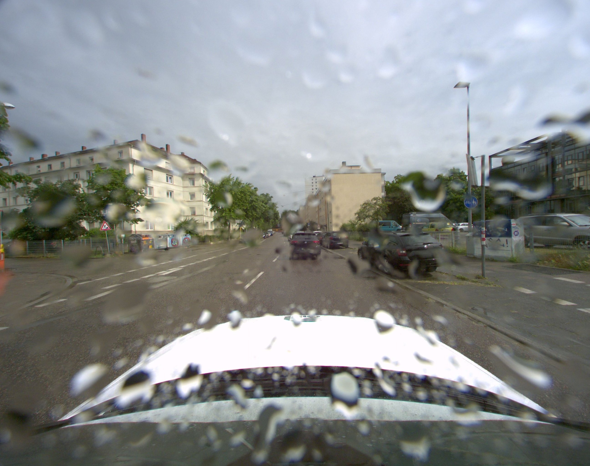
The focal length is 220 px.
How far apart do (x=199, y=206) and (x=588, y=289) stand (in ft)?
162

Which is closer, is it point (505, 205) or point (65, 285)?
point (65, 285)

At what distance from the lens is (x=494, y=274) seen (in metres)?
6.53

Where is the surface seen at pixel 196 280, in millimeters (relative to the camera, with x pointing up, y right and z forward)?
(-1570, -3312, 7151)

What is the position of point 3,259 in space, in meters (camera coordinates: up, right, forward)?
(-1.21, -13.00, 9.72)

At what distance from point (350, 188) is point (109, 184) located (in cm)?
4577

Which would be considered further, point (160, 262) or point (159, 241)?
point (159, 241)

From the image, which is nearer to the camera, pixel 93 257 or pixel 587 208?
pixel 587 208

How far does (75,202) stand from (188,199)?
924 inches

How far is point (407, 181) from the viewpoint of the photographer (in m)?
58.0

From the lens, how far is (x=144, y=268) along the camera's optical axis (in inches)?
401

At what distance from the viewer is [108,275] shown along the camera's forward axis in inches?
346

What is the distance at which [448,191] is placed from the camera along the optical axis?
52251 millimetres

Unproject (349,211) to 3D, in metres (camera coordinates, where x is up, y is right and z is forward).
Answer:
(4.94, 12.25, 53.86)

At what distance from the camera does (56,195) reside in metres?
20.2

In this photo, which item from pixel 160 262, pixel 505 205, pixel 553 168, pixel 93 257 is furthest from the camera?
pixel 505 205

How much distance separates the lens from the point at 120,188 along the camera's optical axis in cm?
2071

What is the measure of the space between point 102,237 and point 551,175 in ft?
242

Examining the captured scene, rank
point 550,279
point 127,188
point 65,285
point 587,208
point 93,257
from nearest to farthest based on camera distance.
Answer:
point 550,279
point 65,285
point 587,208
point 93,257
point 127,188

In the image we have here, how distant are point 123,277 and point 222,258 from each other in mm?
4983

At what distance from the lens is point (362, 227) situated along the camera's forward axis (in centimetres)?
3048

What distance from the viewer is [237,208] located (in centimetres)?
3382

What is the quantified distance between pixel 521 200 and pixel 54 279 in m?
65.3
